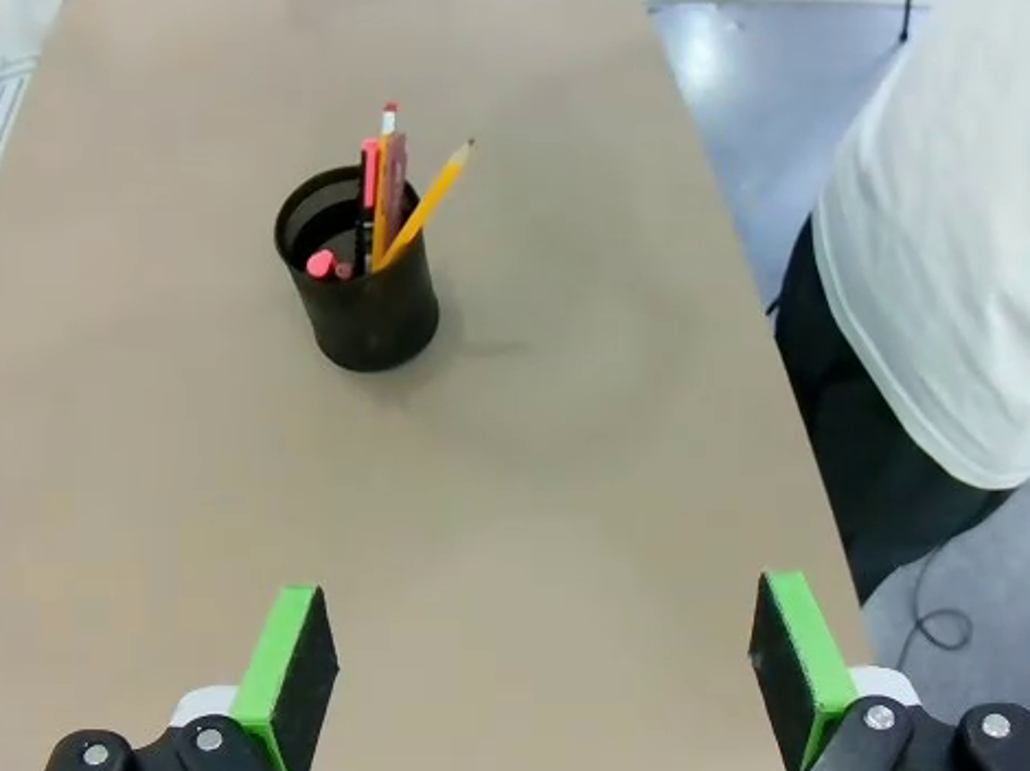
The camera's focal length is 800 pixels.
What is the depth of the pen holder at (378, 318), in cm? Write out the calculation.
Actual size ≈ 12.4 cm
Edge pixels: (320, 173), (400, 363)
Apparent size = √((400 − 320)² + (363 − 173)²) = 206 px
Distance from the camera = focal length × actual size ÷ apparent size = 800 × 12.4 ÷ 206 = 48.2 cm
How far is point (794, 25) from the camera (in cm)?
212.2
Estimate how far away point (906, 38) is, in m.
2.12
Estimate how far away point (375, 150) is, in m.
0.42
